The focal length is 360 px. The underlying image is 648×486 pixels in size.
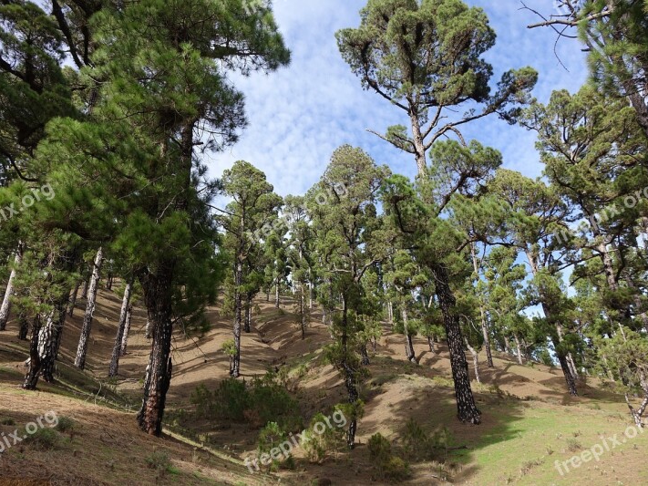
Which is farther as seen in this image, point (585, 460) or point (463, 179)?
point (463, 179)

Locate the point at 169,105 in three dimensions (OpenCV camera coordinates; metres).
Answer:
(-3.52, -3.12, 8.14)

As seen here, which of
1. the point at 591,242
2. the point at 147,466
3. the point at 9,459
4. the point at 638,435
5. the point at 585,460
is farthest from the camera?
the point at 591,242

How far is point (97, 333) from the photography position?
99.4 feet

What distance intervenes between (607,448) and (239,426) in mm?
12582

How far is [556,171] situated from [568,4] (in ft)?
40.8

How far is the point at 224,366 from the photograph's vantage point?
24.4 metres

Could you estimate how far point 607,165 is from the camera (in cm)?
1841

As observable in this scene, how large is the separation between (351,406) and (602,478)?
6342 mm

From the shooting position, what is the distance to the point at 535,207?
21433mm

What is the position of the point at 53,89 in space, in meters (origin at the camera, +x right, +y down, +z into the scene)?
(-8.47, -4.79, 11.16)

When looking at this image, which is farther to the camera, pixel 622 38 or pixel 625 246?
pixel 625 246

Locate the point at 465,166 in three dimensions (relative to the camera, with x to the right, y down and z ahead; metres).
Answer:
(5.53, -3.00, 14.31)

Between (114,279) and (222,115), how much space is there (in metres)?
51.6

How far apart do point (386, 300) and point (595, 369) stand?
20.8m

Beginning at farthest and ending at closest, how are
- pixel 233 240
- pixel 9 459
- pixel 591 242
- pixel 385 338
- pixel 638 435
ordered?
pixel 385 338 > pixel 233 240 > pixel 591 242 > pixel 638 435 > pixel 9 459

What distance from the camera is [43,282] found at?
30.4 feet

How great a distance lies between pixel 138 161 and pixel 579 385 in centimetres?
2921

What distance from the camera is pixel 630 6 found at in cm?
556

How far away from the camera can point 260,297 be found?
62077 millimetres

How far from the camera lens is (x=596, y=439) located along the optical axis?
10.0 metres

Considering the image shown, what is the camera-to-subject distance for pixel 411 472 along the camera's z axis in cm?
1020

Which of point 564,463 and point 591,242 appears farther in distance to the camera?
point 591,242
